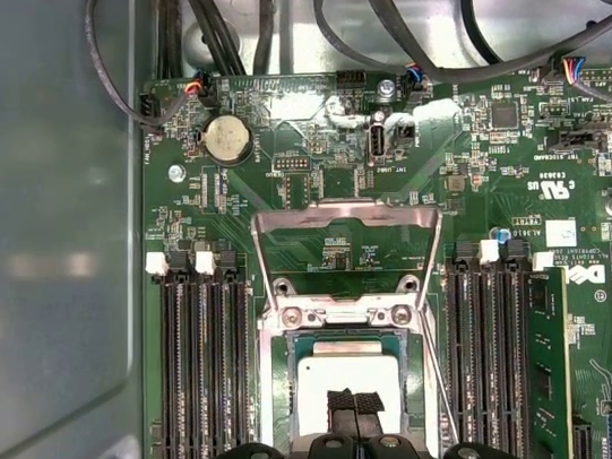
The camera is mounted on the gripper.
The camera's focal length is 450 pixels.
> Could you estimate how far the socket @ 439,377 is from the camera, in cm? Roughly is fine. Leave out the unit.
19
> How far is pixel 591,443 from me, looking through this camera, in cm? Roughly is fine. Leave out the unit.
17
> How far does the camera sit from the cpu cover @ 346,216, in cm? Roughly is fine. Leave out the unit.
19
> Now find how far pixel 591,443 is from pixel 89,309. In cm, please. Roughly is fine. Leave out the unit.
20
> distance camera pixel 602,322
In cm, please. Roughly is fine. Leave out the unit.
19
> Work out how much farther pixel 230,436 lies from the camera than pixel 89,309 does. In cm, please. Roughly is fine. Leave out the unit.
3
